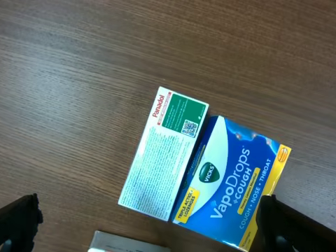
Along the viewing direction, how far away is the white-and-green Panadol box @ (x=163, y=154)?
approximately 21.6 centimetres
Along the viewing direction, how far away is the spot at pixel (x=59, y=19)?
approximately 23.2 centimetres
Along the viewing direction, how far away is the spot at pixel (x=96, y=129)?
approximately 23.3 centimetres
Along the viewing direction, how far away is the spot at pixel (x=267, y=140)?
approximately 23.0 centimetres
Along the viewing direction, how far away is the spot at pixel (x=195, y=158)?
approximately 23.0 centimetres
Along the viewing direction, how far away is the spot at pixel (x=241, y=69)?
approximately 25.7 centimetres
